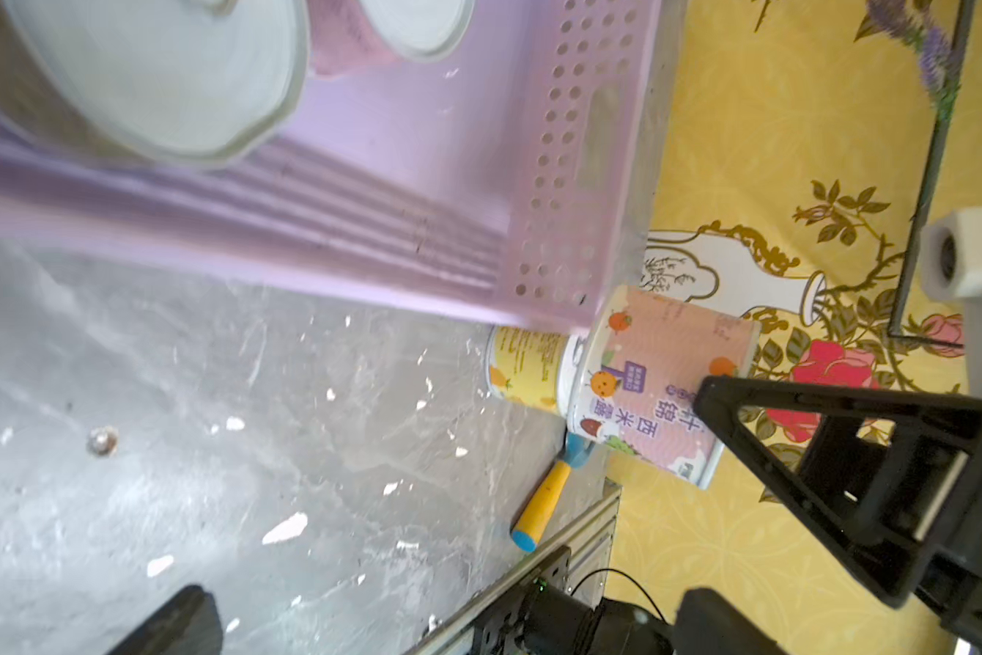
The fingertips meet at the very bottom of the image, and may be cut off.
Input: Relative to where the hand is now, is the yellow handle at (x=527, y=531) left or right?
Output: Hmm, right.
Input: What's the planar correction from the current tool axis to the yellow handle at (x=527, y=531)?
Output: The gripper should go 8.3 centimetres to the right and 27.6 centimetres down.
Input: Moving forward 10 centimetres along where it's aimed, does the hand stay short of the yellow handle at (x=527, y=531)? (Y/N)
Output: Y
